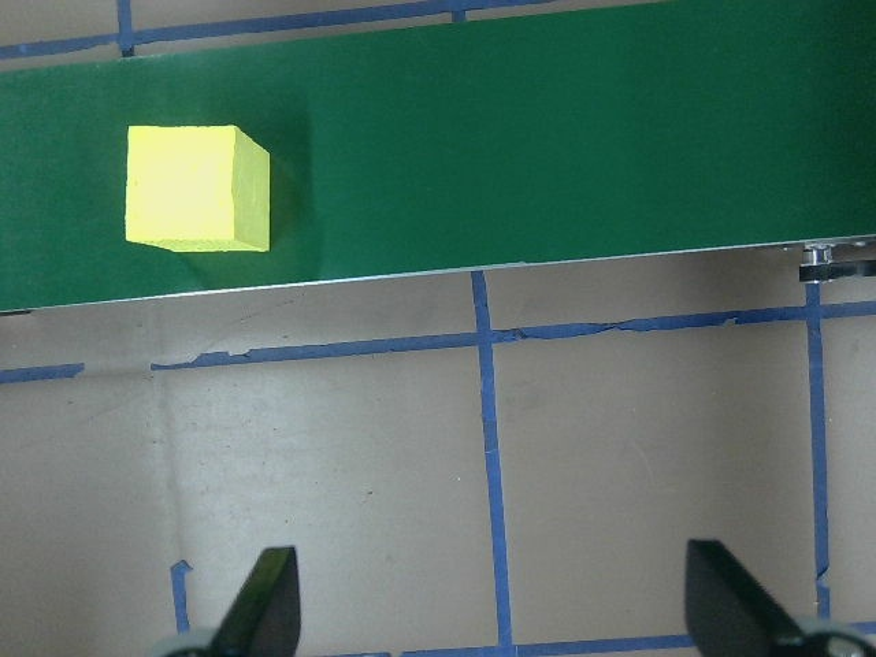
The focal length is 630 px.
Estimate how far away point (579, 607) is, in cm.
48.9
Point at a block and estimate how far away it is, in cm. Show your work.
Pixel: (199, 178)
Edges: (126, 188), (268, 188)
Apparent span = 268 - 126 = 142 px
Physical span: about 7.9 cm
Distance = focal length * physical span / apparent span = 630 * 7.9 / 142 = 35.0 cm
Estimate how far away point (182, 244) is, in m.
0.369
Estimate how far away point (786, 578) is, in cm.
48.1
